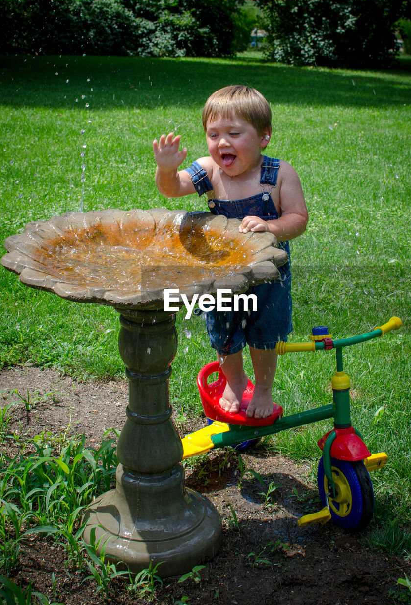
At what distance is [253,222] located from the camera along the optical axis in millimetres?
2110

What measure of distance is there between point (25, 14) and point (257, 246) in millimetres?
16248

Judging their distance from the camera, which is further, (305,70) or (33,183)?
(305,70)

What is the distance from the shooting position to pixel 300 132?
8779 mm

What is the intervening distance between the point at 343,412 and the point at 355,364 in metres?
1.09

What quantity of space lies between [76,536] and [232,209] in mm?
1357

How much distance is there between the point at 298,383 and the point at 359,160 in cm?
511

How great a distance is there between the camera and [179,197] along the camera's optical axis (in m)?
5.87

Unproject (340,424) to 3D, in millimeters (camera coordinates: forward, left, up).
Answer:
(2154, -494, -444)

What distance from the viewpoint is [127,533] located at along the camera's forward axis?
201cm

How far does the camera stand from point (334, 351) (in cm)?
338

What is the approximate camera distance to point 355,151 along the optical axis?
7.84m

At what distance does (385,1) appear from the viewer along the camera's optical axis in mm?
19256

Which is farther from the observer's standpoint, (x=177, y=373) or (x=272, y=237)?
(x=177, y=373)

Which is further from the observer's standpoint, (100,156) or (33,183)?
(100,156)

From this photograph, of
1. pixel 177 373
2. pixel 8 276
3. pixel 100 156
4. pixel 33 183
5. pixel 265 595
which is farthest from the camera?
pixel 100 156

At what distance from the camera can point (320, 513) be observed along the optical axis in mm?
2116

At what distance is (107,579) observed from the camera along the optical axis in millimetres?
1858

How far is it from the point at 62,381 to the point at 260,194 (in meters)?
1.52

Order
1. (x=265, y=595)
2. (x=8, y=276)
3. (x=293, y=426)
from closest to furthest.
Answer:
(x=265, y=595) < (x=293, y=426) < (x=8, y=276)

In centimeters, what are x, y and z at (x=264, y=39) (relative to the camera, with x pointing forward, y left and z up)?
(2307, -231, 1033)

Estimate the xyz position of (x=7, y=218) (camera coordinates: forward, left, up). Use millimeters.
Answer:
(4806, 1621, 684)

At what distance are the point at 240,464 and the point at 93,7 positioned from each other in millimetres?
18438
